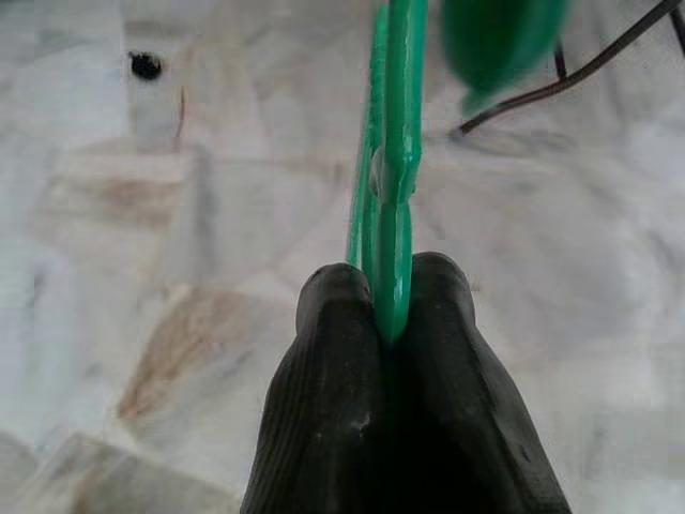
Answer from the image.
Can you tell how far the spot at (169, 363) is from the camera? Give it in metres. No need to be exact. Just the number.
0.78

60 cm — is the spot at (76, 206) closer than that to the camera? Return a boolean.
False

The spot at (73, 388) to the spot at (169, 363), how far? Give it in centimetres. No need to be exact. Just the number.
18

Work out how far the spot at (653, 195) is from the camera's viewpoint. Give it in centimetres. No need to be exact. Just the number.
86

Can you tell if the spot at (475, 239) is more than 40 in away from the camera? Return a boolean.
False

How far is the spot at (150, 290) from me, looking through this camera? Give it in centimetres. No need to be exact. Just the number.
83

